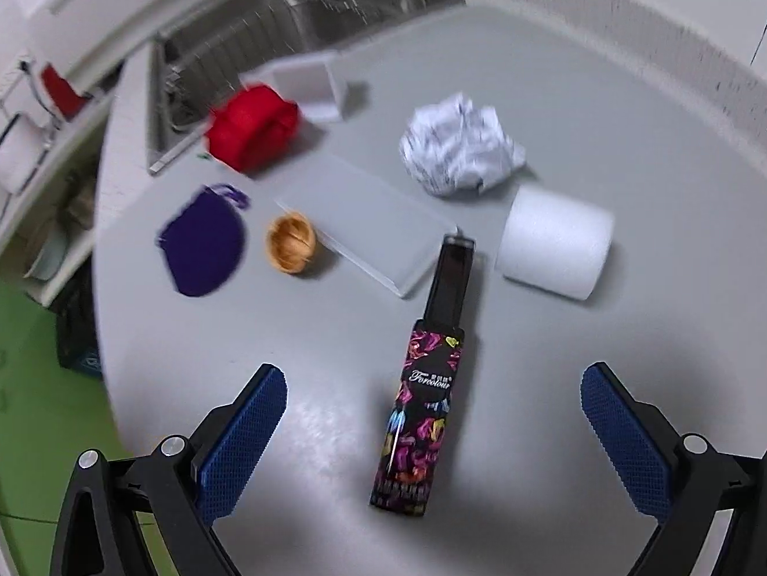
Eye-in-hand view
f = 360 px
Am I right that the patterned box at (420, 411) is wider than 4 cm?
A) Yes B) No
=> B) No
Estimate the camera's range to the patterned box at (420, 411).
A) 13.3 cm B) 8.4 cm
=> A) 13.3 cm
